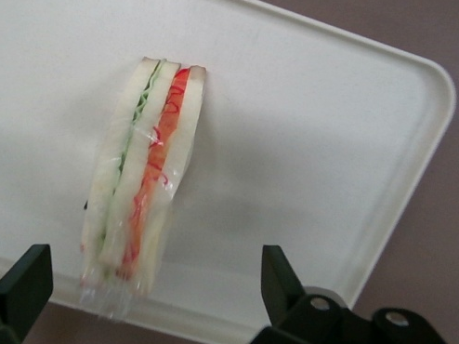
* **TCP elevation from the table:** 0.11 m
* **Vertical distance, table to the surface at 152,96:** 0.03 m
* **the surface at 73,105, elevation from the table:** 0.00 m
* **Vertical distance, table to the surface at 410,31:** 0.00 m
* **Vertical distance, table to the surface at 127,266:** 0.10 m
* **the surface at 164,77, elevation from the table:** 0.02 m
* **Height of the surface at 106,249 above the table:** 0.10 m
